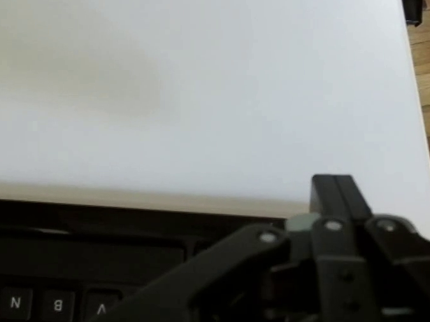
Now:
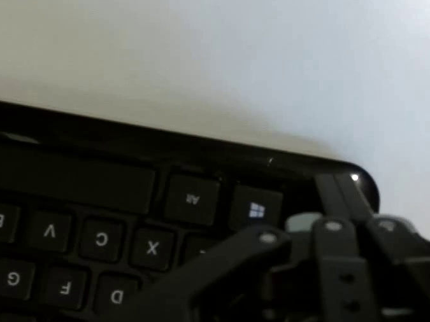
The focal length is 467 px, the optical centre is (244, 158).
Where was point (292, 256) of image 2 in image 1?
on the gripper
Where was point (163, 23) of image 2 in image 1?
[174, 118]
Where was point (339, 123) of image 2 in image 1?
hidden
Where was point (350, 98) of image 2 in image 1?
[339, 165]
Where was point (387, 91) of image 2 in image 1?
[370, 155]
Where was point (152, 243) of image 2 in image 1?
hidden
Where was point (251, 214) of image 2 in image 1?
hidden
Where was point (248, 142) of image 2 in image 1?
[257, 211]
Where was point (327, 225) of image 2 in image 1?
on the gripper
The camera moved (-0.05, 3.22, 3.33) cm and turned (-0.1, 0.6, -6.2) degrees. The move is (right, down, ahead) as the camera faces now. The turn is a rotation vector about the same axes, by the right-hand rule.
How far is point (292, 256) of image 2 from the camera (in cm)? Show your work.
In image 1: it moves with the camera, so can't triangulate
Depth by eye: about 12.4 cm
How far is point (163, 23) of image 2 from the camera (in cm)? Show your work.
In image 1: (174, 118)
Lens distortion: small
Without the rotation = (174, 118) rotated by (0.1, -0.6, 6.2) degrees = (174, 110)
Shift in y = 110 - 23 = 87 px
Pixels from centre = 110 - 158 = -48 px
Depth = (focal length * move down - pixels from centre * move ahead) / shift = (467 * 3.22 - (-48) * 3.33) / 87 = (1503.74 - (-159.84)) / 87 = 1663.58 / 87 = 19.1 cm
